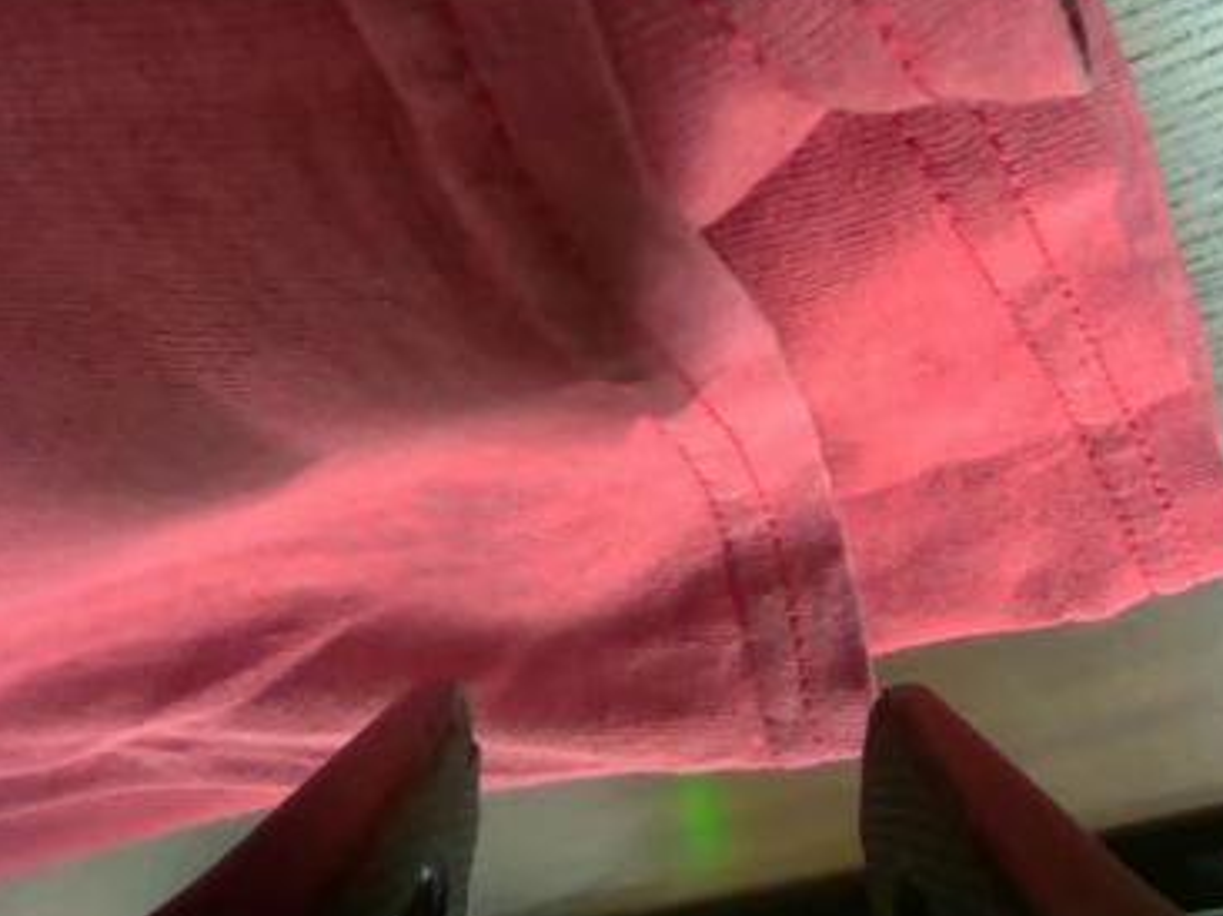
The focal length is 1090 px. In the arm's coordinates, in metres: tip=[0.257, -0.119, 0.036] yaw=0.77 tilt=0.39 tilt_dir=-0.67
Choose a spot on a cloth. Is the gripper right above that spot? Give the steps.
Cloth: pixel (947, 376)
Going straight down, the gripper lands at: (653, 440)
Gap right in the image: about 0.034 m
Gap up in the image: about 0.001 m
Image right, in the arm's axes = (cos(yaw), sin(yaw)) = (cos(0.77), sin(0.77)) = (0.718, 0.696)
Image up, in the arm's axes = (-sin(yaw), cos(yaw)) = (-0.696, 0.718)
Move = gap right * image right + gap up * image up = 0.034 * (0.718, 0.696) + 0.001 * (-0.696, 0.718) = (0.024, 0.024) m
New position = tip + move = (0.257, -0.119) + (0.024, 0.024) = (0.281, -0.095) m
Length of the move = sqrt(0.024^2 + 0.024^2) = 0.034 m
Lined up (within 0.02 m)? 0.034 >= 0.02, so no
